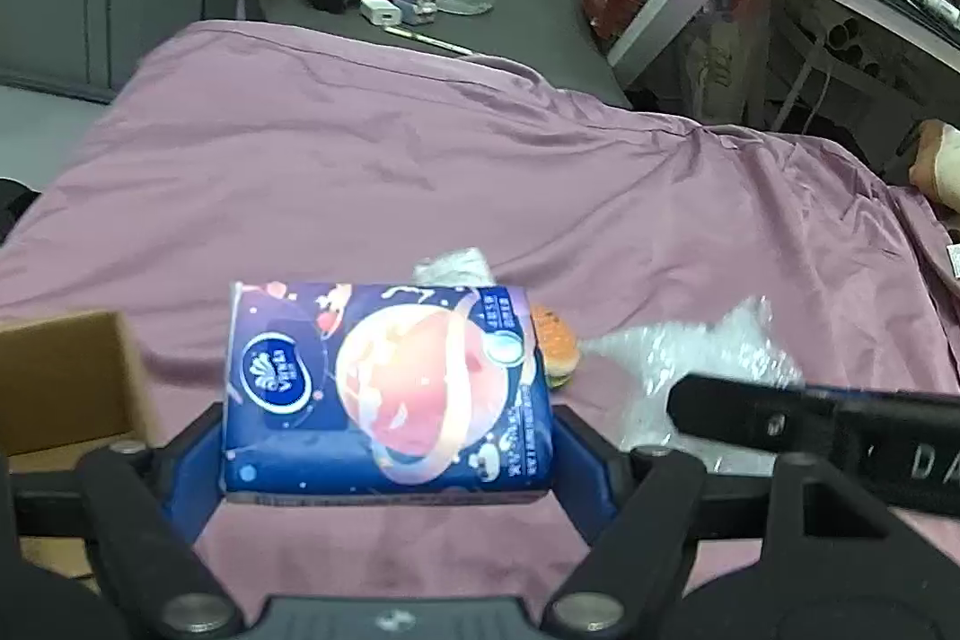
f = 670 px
Is it false that the cardboard box located at <43, 390> sits right of the photo's centre?
Answer:
yes
Imagine wiping the image blank with a sideways stroke beginning at the right border. Does the cardboard box located at <43, 390> vanish ahead of the centre point?
Answer:
no
